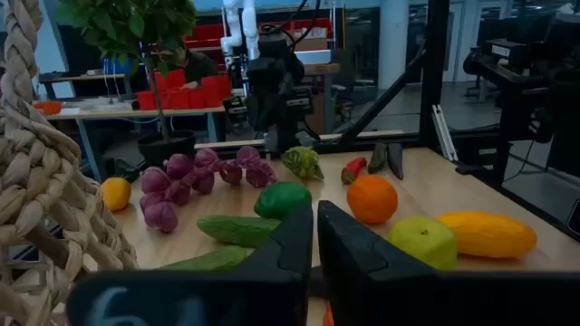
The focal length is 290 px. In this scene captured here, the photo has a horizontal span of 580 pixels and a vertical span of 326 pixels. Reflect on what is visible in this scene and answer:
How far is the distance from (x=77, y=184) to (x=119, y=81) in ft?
17.169

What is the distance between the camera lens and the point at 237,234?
0.409 meters

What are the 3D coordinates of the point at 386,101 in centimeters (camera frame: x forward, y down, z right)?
(73.7, -16.1, 23.8)

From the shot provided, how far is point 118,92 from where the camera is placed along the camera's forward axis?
457.6 centimetres

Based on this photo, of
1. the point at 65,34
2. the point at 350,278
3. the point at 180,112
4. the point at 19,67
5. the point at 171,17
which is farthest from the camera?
the point at 65,34

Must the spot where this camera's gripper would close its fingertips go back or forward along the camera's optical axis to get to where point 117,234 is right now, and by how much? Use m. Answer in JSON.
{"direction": "forward", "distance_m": 0.110}

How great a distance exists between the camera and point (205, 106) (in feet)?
7.158

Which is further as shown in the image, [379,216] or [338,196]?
[338,196]

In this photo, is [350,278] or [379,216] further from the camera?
[379,216]

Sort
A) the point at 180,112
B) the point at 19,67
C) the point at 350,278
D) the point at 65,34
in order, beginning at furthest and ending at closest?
1. the point at 65,34
2. the point at 180,112
3. the point at 19,67
4. the point at 350,278

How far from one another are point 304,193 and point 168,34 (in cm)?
39.8

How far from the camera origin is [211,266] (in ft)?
1.072

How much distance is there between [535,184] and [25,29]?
3106mm

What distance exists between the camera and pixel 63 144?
175 millimetres

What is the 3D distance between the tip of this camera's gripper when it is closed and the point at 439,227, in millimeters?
260

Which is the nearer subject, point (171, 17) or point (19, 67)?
point (19, 67)

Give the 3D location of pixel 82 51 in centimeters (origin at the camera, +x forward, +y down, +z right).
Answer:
(459.1, -181.5, -330.4)

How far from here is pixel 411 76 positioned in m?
0.715

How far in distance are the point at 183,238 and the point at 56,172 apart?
0.927ft

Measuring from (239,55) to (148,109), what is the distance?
2.760 ft

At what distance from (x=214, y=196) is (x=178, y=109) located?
1805 millimetres

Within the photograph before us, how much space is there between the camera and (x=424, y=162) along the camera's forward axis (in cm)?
67.3

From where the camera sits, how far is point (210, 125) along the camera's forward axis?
2406 millimetres

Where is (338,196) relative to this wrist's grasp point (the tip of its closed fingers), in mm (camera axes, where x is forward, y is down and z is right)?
(430, 37, 76)

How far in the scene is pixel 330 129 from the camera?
9.107 feet

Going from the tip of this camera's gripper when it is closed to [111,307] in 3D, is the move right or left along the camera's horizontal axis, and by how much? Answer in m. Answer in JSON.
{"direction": "left", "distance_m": 0.031}

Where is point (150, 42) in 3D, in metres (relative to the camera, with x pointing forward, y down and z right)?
(0.536, -0.228, -0.259)
